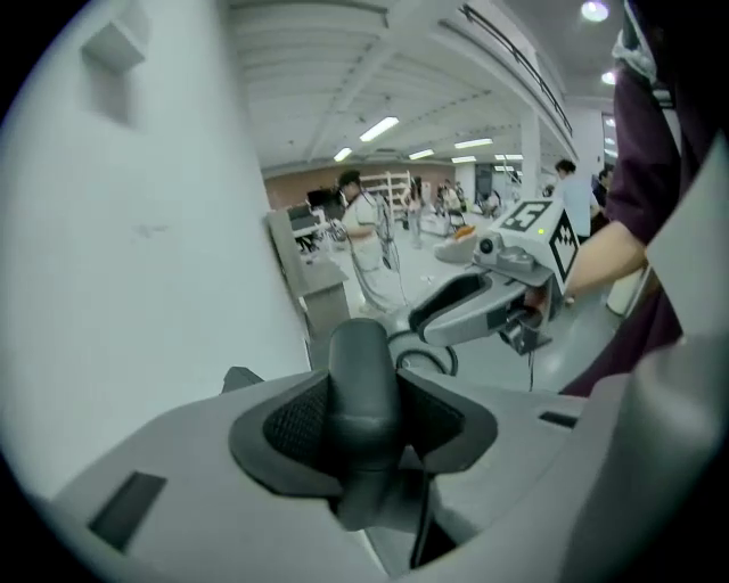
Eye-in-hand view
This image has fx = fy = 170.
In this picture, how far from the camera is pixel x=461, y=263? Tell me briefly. About 2742 millimeters.
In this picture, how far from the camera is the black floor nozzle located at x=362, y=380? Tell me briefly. It's about 101 millimeters away.
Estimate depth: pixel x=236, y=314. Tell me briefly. Pixel x=236, y=314 sits about 355 millimeters away.
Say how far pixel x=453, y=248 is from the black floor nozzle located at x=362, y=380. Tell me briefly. My estimate is 3140 millimeters.
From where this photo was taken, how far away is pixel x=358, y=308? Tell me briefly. Roughly 2243 millimeters from the viewpoint.
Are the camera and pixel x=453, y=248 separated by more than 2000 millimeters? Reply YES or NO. YES
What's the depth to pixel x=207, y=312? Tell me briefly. Somewhere near 241 millimeters.
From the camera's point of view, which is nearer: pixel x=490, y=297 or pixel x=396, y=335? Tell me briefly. Pixel x=490, y=297, I think.
